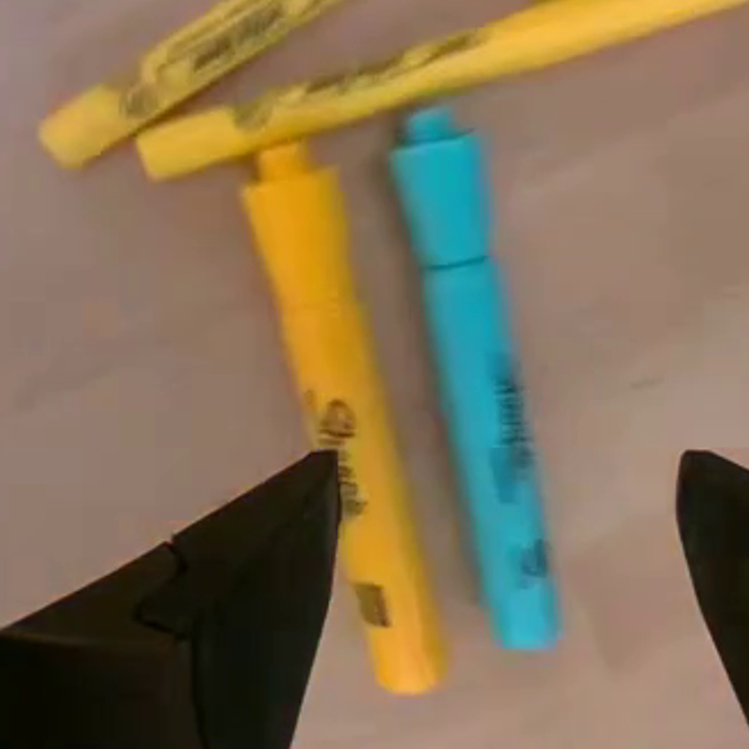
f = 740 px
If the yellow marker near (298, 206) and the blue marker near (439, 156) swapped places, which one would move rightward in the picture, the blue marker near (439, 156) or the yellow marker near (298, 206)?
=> The yellow marker
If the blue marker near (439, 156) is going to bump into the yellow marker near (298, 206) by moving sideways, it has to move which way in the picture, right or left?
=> Left
